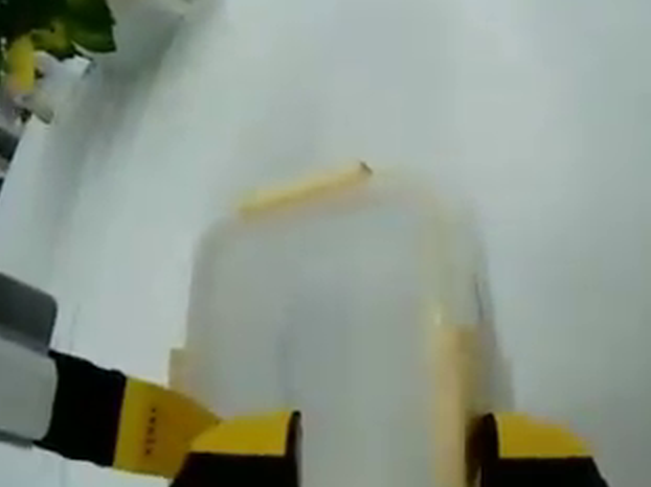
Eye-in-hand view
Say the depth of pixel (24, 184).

about 67.9 centimeters

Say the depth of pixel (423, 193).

about 21.5 centimeters

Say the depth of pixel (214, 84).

about 37.1 centimeters

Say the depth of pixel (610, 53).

about 17.9 centimeters

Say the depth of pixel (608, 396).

about 13.8 centimeters

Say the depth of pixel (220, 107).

about 35.0 centimeters

